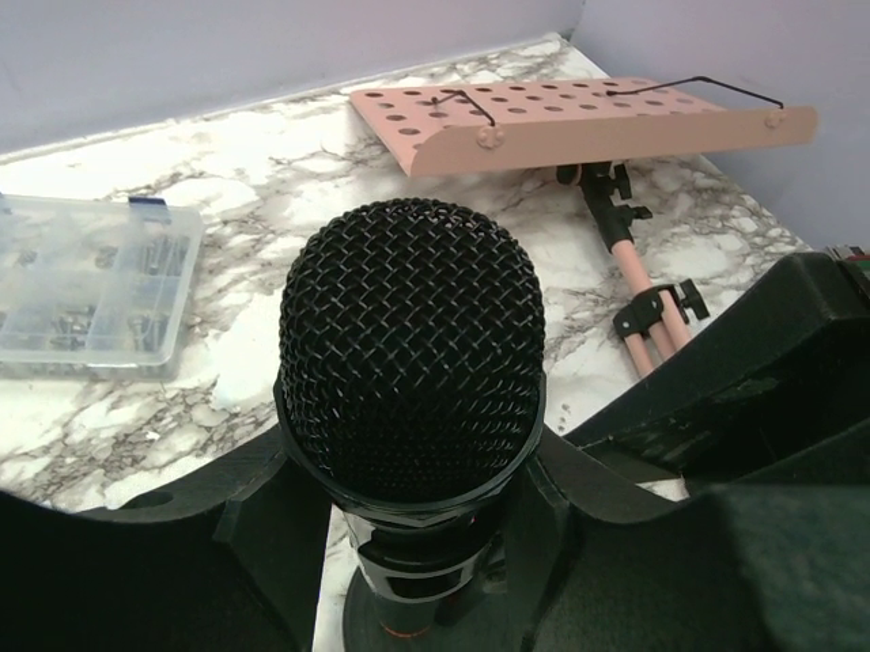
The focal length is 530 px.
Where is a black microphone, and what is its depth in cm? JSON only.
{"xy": [409, 387], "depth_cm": 8.4}
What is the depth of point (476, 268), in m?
0.09
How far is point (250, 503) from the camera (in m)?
0.08
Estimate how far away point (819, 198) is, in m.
0.58
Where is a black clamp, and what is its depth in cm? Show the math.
Position in the image: (645, 309)
Edge pixels: (614, 321), (701, 296)
Apparent size = √((701 − 614)² + (321 − 296)²) = 91 px
Physical size ≈ 7.1 cm
Depth = focal length × physical size ÷ apparent size = 530 × 7.1 ÷ 91 = 41.4 cm
